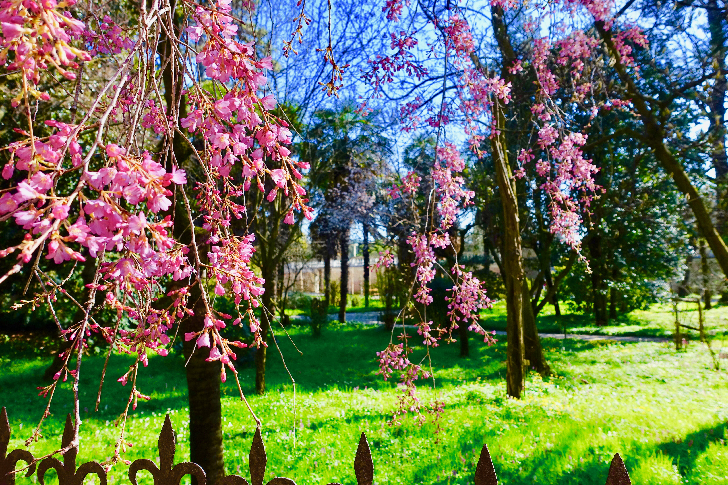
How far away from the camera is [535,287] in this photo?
791cm

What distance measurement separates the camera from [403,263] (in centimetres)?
1280

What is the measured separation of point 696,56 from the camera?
477 centimetres

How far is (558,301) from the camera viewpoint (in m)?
16.2

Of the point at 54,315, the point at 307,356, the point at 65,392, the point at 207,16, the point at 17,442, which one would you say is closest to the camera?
the point at 207,16

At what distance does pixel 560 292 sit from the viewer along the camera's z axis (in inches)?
550

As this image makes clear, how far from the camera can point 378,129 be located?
8211mm

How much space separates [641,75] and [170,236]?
37.0 feet

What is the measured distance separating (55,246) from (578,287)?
14.3m

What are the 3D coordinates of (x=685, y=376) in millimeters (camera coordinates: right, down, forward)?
(5400, 2251, 7012)

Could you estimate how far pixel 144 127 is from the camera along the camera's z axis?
1527 millimetres

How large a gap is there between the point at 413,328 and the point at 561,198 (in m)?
7.56

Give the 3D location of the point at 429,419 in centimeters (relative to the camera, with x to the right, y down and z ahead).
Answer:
(68, 184, 434)

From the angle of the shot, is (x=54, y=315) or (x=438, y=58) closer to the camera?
(x=54, y=315)

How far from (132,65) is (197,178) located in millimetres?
6772

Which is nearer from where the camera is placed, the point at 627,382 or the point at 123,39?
the point at 123,39

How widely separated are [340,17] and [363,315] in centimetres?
1293

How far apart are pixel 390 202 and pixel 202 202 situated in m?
10.3

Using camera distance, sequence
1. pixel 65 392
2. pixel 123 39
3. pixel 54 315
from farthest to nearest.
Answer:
pixel 65 392 → pixel 123 39 → pixel 54 315

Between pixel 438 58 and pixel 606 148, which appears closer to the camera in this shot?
pixel 438 58

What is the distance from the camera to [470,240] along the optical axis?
21516mm

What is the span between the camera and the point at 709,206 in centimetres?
934

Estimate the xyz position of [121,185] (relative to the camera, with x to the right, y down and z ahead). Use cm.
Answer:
(-40, -9, 69)
